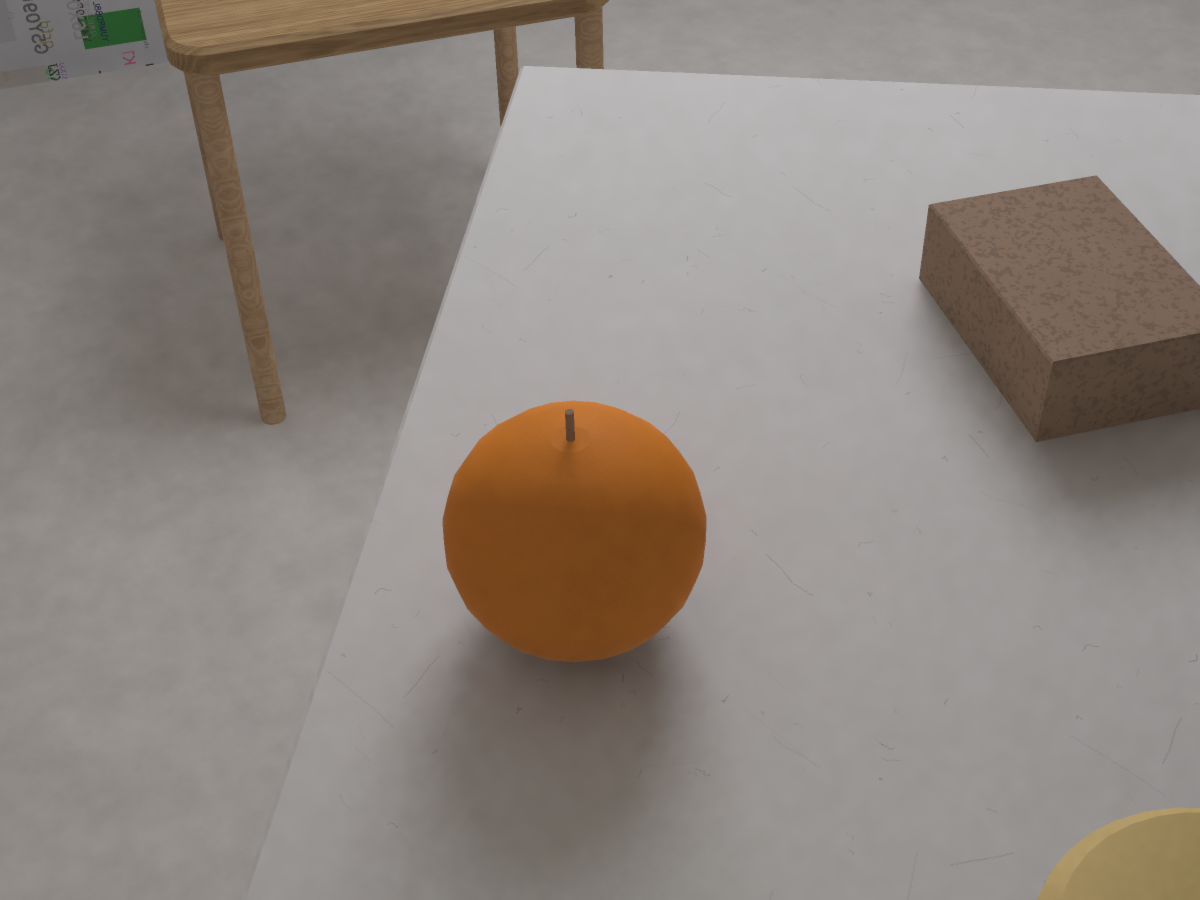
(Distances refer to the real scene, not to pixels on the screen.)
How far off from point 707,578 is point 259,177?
1.797m

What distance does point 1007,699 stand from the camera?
478 mm

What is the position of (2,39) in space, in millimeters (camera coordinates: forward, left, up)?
(2347, 863, 593)

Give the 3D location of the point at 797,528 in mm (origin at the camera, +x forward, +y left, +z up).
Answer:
(533, -65, -26)

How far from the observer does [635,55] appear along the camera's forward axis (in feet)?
7.965

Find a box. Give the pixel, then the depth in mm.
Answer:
(1066,305), 562 mm

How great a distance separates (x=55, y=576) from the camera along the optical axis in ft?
5.383

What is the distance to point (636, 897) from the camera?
0.431m

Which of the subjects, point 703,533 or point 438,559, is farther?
point 438,559

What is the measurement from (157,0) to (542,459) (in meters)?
1.283

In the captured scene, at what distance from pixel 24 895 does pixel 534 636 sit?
1064 millimetres

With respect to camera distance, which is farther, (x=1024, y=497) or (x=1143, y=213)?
(x=1143, y=213)

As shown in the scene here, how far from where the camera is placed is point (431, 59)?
243.2 centimetres

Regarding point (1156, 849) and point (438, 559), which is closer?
point (1156, 849)

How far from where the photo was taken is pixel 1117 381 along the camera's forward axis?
552 millimetres

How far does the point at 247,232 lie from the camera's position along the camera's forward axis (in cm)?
165.1

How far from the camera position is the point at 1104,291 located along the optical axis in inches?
22.34
